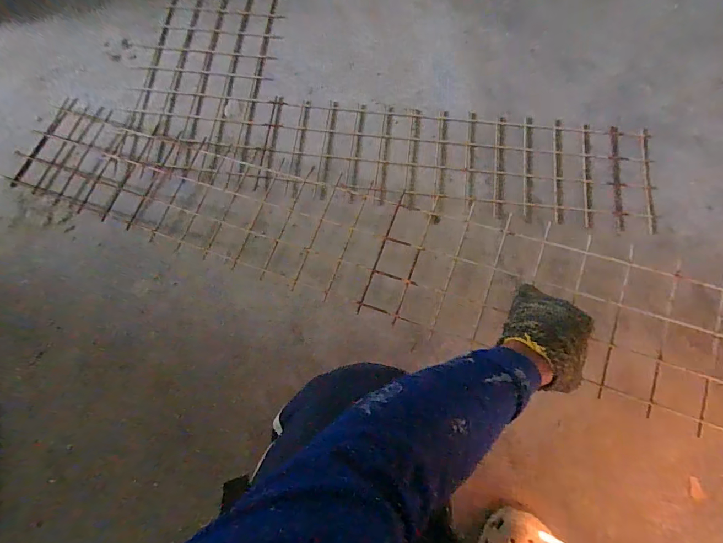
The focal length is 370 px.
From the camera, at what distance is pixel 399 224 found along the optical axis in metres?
0.67

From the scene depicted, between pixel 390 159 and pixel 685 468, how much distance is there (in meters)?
0.69

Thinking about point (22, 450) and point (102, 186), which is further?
point (102, 186)

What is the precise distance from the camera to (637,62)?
0.75m

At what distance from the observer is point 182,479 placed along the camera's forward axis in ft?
1.86

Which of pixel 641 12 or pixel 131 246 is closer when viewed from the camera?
pixel 131 246

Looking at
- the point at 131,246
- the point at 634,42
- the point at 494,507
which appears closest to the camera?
the point at 494,507

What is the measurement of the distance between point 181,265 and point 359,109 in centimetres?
45.0

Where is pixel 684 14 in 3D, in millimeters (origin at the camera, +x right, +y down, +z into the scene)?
(687, -545, 793)

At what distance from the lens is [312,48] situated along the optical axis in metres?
0.79

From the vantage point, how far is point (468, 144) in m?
0.72

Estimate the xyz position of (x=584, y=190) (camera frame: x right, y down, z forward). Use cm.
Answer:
(40.8, -14.8, 68.3)

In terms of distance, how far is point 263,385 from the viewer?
2.052 feet

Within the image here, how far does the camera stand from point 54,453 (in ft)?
1.85

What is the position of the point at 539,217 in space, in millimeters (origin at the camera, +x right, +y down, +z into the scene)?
(321, -97, 672)

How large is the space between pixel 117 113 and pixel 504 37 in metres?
0.81

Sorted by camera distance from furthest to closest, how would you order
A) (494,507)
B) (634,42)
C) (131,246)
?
(634,42)
(131,246)
(494,507)

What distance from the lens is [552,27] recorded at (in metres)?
0.79

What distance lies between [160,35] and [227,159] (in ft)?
1.18

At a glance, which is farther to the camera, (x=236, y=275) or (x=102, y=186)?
(x=102, y=186)

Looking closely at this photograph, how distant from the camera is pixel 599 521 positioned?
1.805ft

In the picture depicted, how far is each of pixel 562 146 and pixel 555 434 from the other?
0.52 metres

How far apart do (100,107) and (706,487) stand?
1233 mm
